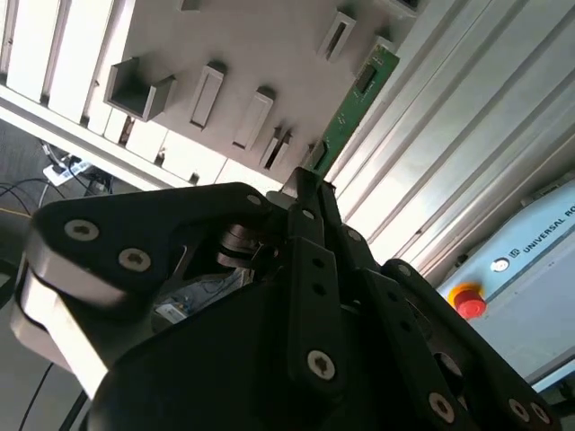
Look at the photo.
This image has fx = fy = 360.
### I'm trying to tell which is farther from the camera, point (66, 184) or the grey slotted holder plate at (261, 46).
Point (66, 184)

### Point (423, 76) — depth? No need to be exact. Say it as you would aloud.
Three hundred eight millimetres

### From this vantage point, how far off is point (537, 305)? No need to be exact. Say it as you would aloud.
Three hundred ninety-three millimetres

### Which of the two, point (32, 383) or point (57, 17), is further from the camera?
Point (32, 383)

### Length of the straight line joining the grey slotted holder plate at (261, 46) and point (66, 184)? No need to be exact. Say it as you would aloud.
One thousand two hundred ninety-six millimetres

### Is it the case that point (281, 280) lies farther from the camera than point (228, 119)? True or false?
False

